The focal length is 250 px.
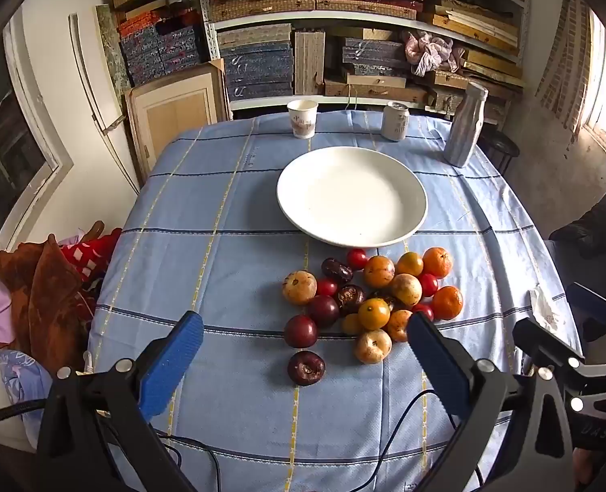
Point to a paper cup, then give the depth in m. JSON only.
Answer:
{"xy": [303, 118], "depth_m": 0.519}

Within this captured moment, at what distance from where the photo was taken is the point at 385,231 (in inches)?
14.81

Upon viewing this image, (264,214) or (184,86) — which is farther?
(184,86)

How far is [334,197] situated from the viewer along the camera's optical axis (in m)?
0.428

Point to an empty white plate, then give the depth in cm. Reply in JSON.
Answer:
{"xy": [350, 197], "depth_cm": 42.6}

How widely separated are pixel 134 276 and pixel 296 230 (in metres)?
0.289

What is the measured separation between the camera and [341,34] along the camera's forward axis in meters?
0.998

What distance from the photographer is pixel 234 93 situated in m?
1.211

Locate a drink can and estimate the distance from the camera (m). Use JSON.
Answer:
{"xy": [395, 121], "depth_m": 0.509}

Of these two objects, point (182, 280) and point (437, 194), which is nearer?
point (182, 280)

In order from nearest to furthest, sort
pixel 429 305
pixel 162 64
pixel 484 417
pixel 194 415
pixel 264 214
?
pixel 484 417 < pixel 194 415 < pixel 429 305 < pixel 264 214 < pixel 162 64

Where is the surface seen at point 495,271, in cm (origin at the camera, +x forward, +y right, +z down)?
(32.7, 32.6, 4.3)

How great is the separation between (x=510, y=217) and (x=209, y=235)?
603 millimetres

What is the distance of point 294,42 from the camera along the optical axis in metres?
0.998

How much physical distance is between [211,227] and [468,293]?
43.3 centimetres

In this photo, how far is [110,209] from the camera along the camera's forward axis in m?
1.133

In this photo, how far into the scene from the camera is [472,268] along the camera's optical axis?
0.337 metres

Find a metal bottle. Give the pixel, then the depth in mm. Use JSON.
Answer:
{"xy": [465, 126], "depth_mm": 418}

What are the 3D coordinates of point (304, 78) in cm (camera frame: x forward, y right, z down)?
(117.2, 0.9, -94.1)

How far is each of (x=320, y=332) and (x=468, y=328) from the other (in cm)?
21.3

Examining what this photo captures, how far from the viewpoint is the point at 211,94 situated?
1.091 m
